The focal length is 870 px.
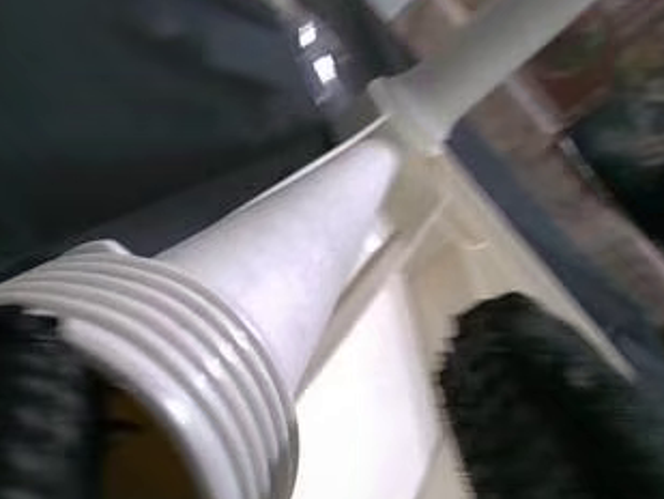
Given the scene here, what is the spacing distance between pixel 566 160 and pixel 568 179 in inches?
0.85

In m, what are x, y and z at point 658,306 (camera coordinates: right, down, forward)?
(0.352, 0.063, 1.000)

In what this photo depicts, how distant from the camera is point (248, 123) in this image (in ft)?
1.280

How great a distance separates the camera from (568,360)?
8.5 centimetres

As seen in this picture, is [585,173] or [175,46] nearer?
[175,46]

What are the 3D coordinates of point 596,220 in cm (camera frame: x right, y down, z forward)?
(28.8, -3.2, 100.9)

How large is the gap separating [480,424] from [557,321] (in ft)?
0.047

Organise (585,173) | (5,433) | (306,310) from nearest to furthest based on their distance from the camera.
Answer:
(5,433), (306,310), (585,173)

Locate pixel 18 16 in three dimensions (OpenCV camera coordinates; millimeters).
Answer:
(-114, -85, 302)

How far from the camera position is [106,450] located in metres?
0.080

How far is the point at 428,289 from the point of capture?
0.380m

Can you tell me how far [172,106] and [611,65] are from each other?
0.778m

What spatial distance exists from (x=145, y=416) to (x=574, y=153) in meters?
0.976

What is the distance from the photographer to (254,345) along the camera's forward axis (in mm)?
101

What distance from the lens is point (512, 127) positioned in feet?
3.357

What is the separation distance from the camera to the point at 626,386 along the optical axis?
8.1cm

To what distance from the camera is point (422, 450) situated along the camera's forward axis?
12.23 inches

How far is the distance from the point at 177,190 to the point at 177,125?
41mm

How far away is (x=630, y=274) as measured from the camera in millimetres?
1004

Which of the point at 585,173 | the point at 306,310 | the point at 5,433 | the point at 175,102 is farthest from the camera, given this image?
the point at 585,173

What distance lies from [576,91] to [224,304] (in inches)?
39.05

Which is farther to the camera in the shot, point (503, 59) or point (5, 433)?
point (503, 59)
